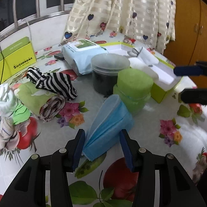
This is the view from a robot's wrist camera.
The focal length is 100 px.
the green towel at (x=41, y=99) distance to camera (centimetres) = 12.8
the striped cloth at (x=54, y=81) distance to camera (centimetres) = 13.9
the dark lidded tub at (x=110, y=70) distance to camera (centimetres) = 14.2
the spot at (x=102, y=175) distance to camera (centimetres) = 9.7
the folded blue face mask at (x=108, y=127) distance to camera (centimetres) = 11.1
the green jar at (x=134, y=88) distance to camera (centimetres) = 11.3
